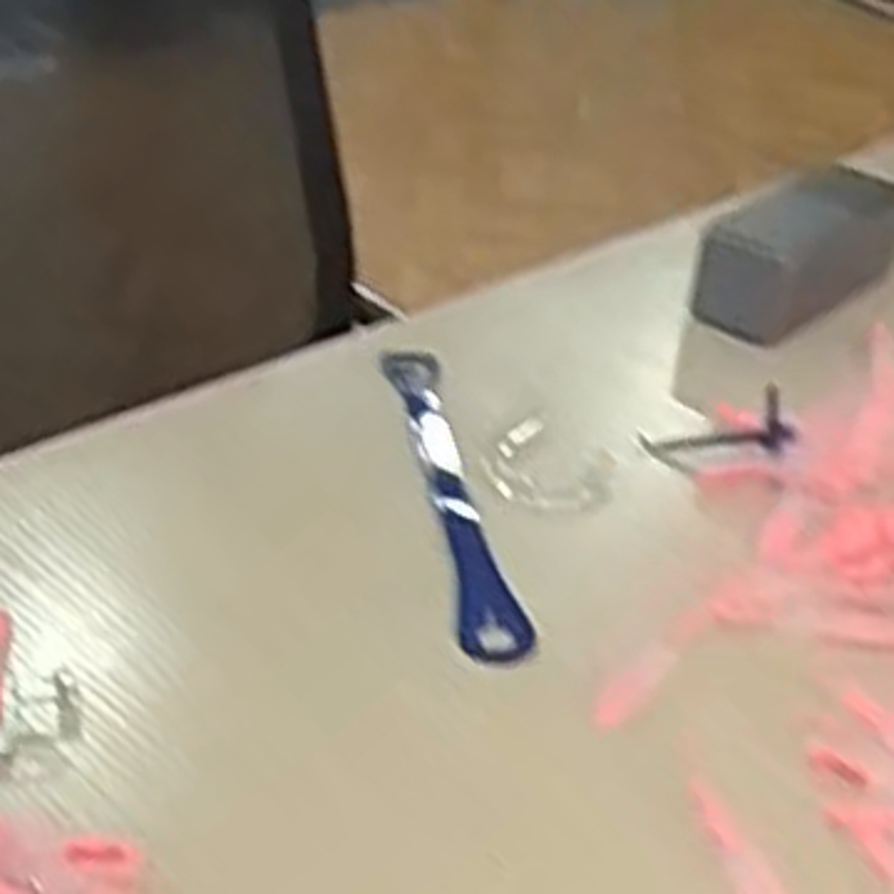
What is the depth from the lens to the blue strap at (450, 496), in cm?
68.4
